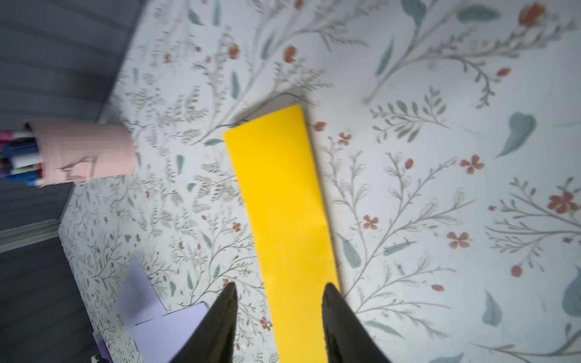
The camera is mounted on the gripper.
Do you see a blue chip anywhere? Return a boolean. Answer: false
How far left or right should I steer the arm to line up with the pink pen cup at pixel 88,153, in centimeters? It may not be in the frame, in which case answer "absent". Answer: 30.6 left
distance camera the yellow paper at pixel 276,188
Use centimeters. It may not be in the frame, in which case answer "absent". Answer: 22.3
